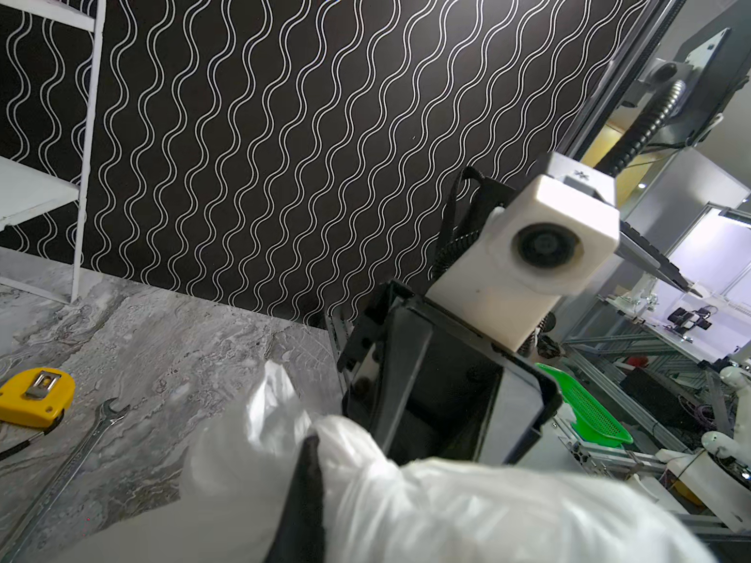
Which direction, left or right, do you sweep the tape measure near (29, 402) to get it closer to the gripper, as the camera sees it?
right
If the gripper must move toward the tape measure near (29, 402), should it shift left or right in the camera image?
left
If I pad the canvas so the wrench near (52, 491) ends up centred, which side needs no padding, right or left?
right
